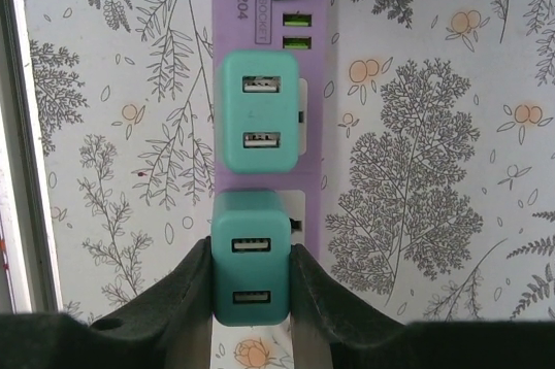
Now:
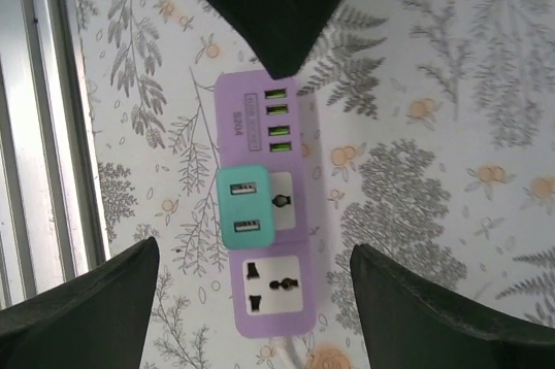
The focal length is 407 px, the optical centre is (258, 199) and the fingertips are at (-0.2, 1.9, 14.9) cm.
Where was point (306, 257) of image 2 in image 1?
[313, 193]
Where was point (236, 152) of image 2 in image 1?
[237, 42]
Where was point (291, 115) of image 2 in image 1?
[315, 1]
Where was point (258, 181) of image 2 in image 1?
[284, 76]
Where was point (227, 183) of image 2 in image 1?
[239, 74]
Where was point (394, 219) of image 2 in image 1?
[413, 156]
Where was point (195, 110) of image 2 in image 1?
out of view
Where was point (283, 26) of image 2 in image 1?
out of view
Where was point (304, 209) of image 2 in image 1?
[320, 131]
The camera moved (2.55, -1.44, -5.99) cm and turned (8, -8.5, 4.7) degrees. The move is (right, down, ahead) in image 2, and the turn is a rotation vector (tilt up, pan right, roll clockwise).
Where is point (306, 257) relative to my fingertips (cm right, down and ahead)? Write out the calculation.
Match in image 1: (313, 193)
Lens distortion: small
With the camera's turn undone = (313, 193) rotated by (-8, 8.5, -4.7) degrees = (379, 244)
Shift in x = 379 - 306 = 73 px
Pixels from centre = 379 - 258 = 121 px
Depth = (focal length × move right - pixels from centre × move ahead) / shift = (407 × 2.55 - 121 × (-5.99)) / 73 = (1037.85 - (-724.79)) / 73 = 1762.64 / 73 = 24.1 cm
Right of the camera = (x - centre x) × depth / focal length = (306 - 258) × 24.1 / 407 = 2.8 cm
Down from the camera = (y - centre y) × depth / focal length = (257 - 199) × 24.1 / 407 = 3.4 cm
From the fingertips = (right, down, depth) - fingertips = (2.8, 3.4, 24.1) - (-0.2, 1.9, 14.9) = (3.0, 1.5, 9.2) cm
Between the fingers? no
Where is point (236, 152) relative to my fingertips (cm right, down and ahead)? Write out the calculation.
Match in image 1: (237, 42)
Lens distortion: small
With the camera's turn undone = (237, 42) rotated by (-8, 8.5, -4.7) degrees = (287, 104)
Shift in x = 287 - 236 = 51 px
Pixels from centre = 287 - 258 = 29 px
Depth = (focal length × move right - pixels from centre × move ahead) / shift = (407 × 2.55 - 29 × (-5.99)) / 51 = (1037.85 - (-173.71)) / 51 = 1211.56 / 51 = 23.8 cm
Right of the camera = (x - centre x) × depth / focal length = (236 - 258) × 23.8 / 407 = -1.3 cm
Down from the camera = (y - centre y) × depth / focal length = (152 - 199) × 23.8 / 407 = -2.7 cm
From the fingertips = (right, down, depth) - fingertips = (-1.3, -2.7, 23.8) - (-0.2, 1.9, 14.9) = (-1.1, -4.6, 8.9) cm
Between the fingers? no
